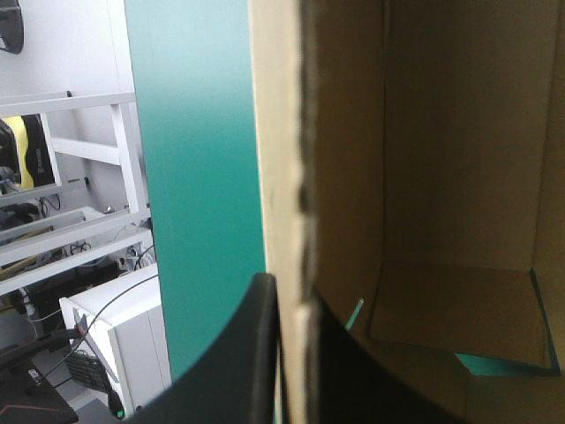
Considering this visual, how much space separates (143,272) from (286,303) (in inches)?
86.92

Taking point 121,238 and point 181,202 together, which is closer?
point 181,202

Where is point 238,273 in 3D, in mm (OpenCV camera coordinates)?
(-51, 103, 540)

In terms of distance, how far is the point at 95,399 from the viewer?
2.106 m

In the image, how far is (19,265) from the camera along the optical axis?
222.8 centimetres

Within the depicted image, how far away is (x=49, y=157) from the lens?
3.349 metres

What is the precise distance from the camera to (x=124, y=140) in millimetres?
2343

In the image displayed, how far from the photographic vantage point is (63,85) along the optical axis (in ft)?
10.041

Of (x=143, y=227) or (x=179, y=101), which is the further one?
(x=143, y=227)

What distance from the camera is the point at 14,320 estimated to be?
91.36 inches

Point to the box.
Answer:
[442,176]

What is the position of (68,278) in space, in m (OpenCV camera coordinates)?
(-1.108, 0.465, 2.307)

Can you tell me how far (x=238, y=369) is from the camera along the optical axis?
7.3cm

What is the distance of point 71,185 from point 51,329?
133.7 cm

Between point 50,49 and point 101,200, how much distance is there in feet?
3.627

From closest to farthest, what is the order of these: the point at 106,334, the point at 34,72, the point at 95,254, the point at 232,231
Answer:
the point at 232,231, the point at 106,334, the point at 95,254, the point at 34,72

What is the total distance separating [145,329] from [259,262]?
1412mm

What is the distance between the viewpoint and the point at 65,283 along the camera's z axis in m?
2.284
